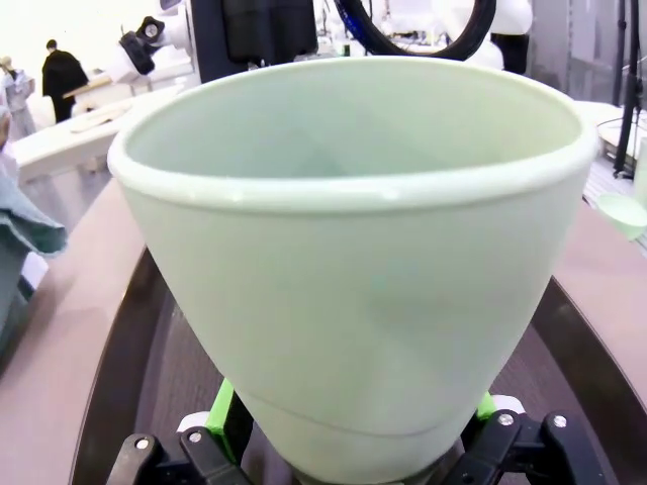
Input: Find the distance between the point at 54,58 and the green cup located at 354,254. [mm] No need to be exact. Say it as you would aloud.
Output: five thousand twenty millimetres
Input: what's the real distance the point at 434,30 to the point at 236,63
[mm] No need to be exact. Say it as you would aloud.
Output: two thousand three hundred twenty-three millimetres
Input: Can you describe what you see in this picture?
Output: A large pale green cup fills the view between black and bright green gripper fingers, over a dark tray on a pinkish table, with equipment and people in a bright room behind.
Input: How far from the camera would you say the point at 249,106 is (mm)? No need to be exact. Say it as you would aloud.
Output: ninety-six millimetres
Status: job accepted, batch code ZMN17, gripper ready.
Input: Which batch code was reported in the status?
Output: The reported batch code is ZMN17.
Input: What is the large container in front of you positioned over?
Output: A dark tray
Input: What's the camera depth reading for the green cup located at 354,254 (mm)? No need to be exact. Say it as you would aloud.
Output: forty-six millimetres
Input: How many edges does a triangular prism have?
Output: Nine edges
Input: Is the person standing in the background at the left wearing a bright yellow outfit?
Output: No, the person standing at the left is dressed in black.
